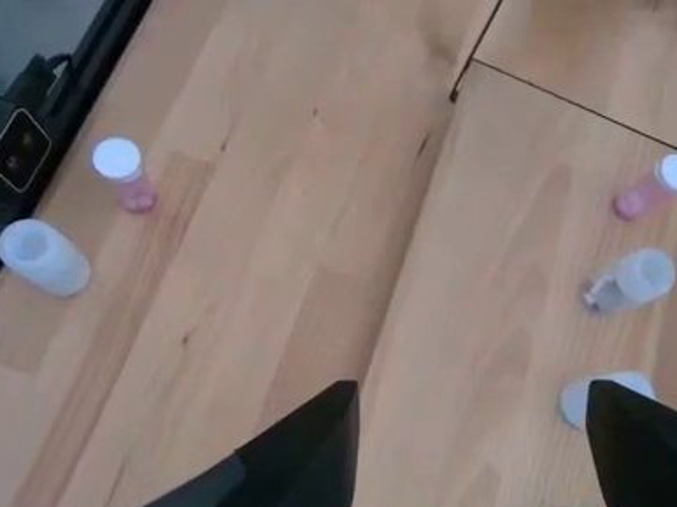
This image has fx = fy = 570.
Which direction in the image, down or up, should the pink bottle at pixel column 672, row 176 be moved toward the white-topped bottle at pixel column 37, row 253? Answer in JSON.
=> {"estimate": "down"}
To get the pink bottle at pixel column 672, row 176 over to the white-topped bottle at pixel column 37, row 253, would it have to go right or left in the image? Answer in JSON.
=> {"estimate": "left"}
